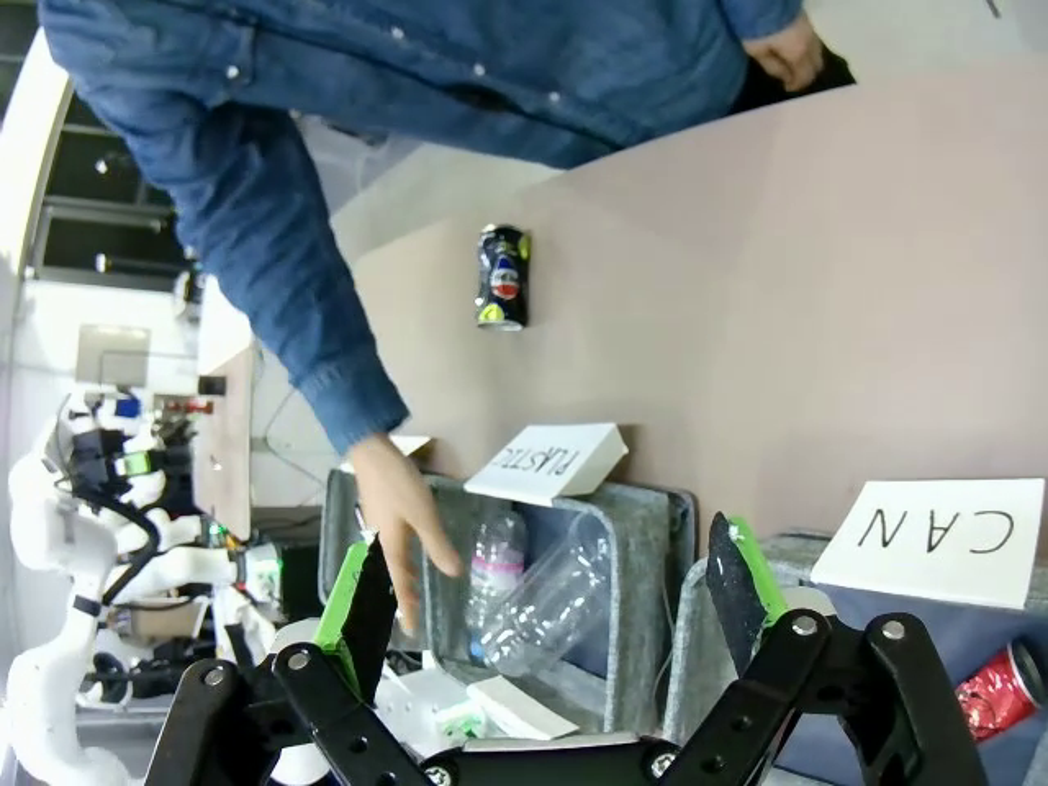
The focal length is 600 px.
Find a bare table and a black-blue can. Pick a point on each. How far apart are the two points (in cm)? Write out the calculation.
Bare table: pixel (786, 246), depth ≈ 41.8 cm
Black-blue can: pixel (503, 277), depth ≈ 63.4 cm
Gap in the image plane ≈ 22.4 cm
Depth gap = 63.4 - 41.8 = 21.6 cm
Straight-line distance = √(gap in the image plane² + depth gap²) = √(22.4² + 21.6²) = 31.1 cm
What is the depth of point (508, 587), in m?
0.606
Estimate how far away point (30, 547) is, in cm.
59.5
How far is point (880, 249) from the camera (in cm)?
35.7
